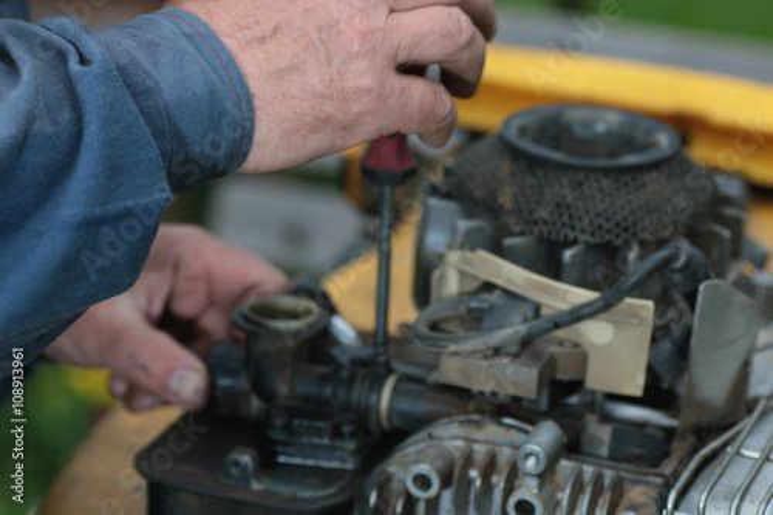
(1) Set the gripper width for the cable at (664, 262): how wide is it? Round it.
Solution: 1 centimeter
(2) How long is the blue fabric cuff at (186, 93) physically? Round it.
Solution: 9 centimeters
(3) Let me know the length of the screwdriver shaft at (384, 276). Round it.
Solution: 11 centimeters
